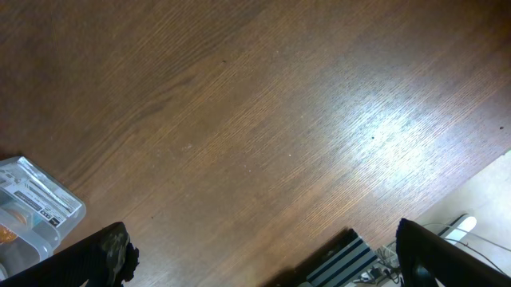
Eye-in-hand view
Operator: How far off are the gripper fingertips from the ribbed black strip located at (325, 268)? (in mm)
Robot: approximately 356 mm
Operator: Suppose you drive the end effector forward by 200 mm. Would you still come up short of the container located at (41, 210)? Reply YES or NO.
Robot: NO
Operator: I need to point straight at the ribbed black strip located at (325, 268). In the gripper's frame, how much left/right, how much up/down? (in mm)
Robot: right: 109 mm, then down: 268 mm
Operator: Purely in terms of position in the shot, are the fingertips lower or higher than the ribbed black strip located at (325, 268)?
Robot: higher
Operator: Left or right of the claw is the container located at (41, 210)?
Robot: left
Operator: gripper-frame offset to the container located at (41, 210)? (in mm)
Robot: left: 241 mm, then down: 120 mm, then forward: 159 mm
